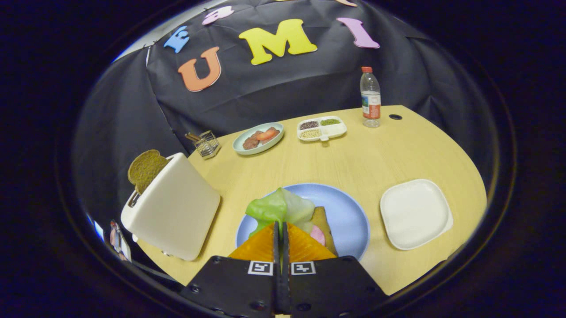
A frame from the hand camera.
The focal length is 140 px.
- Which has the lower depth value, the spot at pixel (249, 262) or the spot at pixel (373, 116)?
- The spot at pixel (249, 262).
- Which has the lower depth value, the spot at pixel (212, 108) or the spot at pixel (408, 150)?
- The spot at pixel (408, 150).
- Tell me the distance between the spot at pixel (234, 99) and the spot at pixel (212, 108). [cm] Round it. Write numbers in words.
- Sixteen centimetres.
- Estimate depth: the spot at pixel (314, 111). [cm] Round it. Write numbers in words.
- Seventy-two centimetres.
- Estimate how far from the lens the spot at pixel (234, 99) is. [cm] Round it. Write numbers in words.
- Sixty-nine centimetres.
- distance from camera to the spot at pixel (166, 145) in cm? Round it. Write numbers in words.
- Seventy-three centimetres.
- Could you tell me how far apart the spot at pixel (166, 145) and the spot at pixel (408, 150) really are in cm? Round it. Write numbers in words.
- One hundred twenty-seven centimetres.
